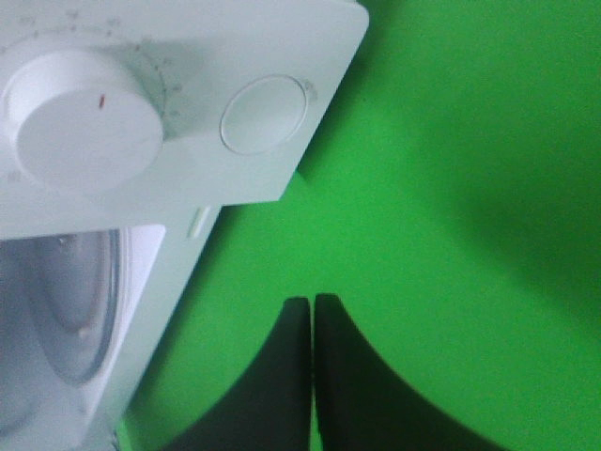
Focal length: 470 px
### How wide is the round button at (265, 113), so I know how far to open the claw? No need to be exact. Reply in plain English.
Something like 3 centimetres.

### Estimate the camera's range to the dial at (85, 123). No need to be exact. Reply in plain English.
Roughly 12 centimetres from the viewpoint.

